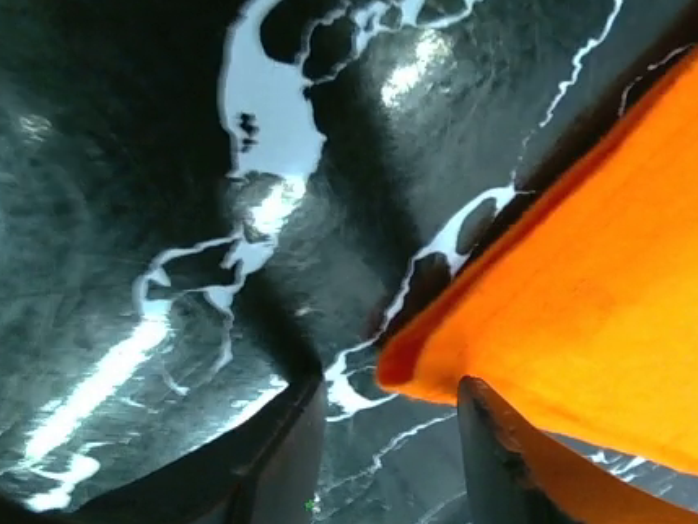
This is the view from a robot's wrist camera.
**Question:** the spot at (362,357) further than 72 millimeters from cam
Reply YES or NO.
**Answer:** YES

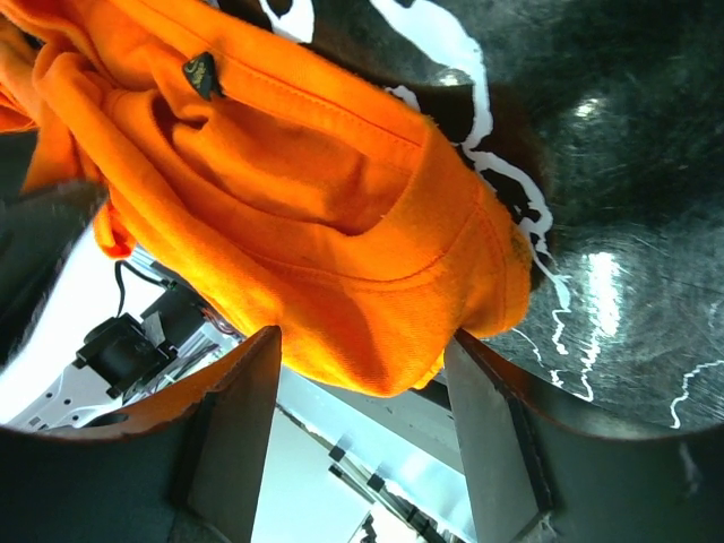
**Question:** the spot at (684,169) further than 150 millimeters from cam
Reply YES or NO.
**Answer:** NO

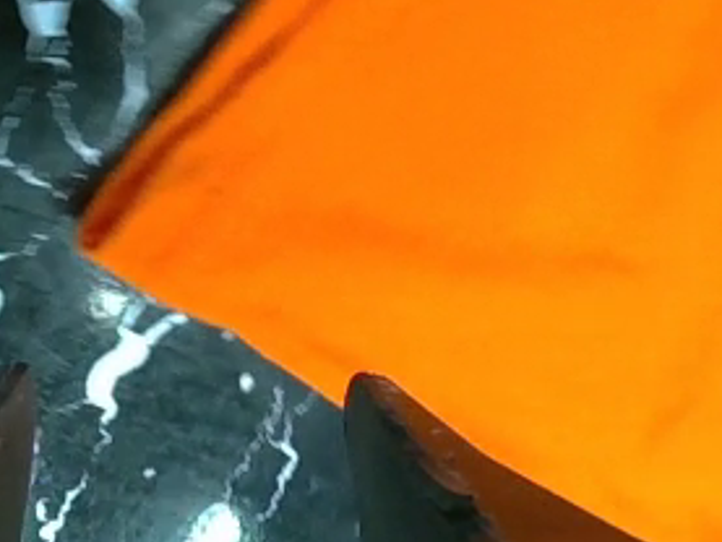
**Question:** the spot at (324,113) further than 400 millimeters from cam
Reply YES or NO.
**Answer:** NO

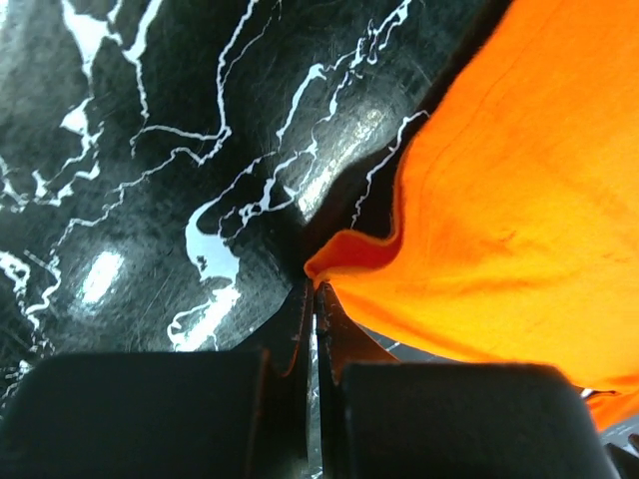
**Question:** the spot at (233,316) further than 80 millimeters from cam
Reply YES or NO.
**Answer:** YES

